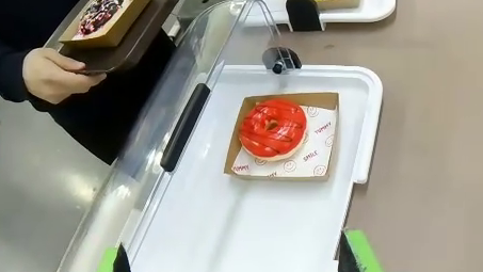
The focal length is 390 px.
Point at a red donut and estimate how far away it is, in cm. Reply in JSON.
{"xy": [273, 128], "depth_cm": 51.9}
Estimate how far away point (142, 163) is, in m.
0.367
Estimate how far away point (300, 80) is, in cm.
56.7
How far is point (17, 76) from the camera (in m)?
0.512
